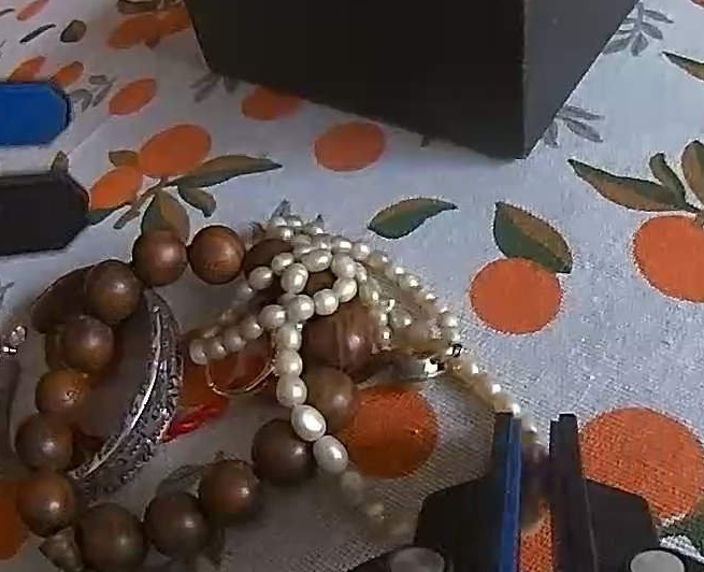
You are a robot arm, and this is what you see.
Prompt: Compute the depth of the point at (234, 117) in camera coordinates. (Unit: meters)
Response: Around 0.212m.

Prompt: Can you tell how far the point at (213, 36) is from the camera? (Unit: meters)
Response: 0.213m or so.

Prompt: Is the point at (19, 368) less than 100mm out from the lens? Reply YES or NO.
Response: NO.

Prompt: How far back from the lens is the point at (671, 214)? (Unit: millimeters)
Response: 153mm.

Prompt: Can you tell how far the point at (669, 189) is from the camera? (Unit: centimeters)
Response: It's about 15.8cm away.

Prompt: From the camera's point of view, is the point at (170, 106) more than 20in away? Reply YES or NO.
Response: NO.

